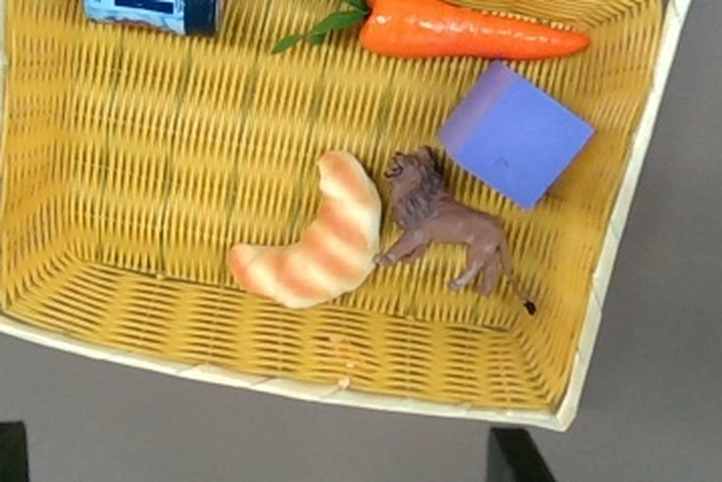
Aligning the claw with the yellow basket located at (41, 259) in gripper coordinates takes 0.174 m left and 0.050 m down.
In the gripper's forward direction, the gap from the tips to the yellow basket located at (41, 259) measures 0.365 m.
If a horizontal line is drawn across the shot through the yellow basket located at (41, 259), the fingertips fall below it.
